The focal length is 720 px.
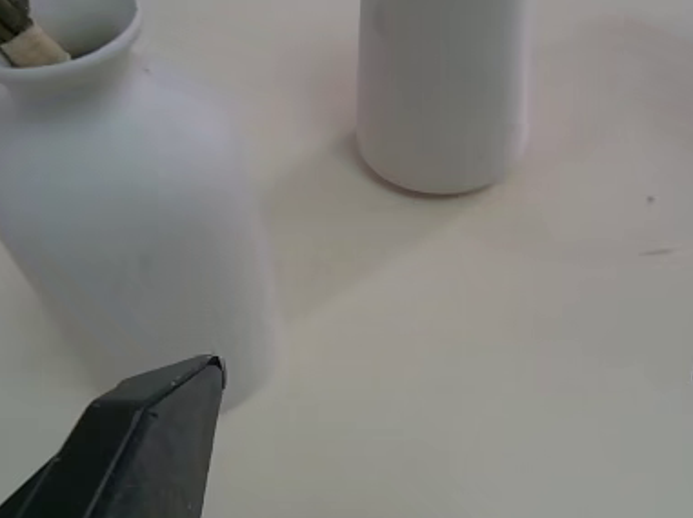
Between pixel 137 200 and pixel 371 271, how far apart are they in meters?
0.121

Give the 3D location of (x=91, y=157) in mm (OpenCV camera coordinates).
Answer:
(-65, -26, 192)

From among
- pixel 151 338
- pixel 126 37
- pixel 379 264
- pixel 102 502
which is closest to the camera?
pixel 102 502

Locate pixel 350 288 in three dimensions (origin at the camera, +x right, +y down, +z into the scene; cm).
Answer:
(0.2, 1.2, 29.7)

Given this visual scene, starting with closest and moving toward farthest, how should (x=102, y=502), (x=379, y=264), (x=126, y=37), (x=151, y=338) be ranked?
(x=102, y=502) → (x=126, y=37) → (x=151, y=338) → (x=379, y=264)

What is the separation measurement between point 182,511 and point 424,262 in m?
0.228

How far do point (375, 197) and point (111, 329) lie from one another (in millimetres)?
143

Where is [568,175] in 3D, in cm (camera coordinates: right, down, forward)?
(10.1, -3.8, 32.7)

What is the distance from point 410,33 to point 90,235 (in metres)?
0.146

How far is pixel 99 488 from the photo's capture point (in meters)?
0.065

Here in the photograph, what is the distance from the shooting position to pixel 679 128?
0.343 meters

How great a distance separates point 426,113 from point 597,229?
8.8 centimetres

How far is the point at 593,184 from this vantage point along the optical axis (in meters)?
0.322

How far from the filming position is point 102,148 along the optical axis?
193mm

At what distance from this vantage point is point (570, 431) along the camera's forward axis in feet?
0.800

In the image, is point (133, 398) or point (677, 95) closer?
point (133, 398)

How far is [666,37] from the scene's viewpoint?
0.393 meters

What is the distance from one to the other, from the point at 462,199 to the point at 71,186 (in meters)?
0.180

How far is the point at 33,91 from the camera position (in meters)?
0.185

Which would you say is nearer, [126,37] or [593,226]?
[126,37]

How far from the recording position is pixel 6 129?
0.623 feet

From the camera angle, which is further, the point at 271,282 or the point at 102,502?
the point at 271,282

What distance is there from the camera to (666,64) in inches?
14.84
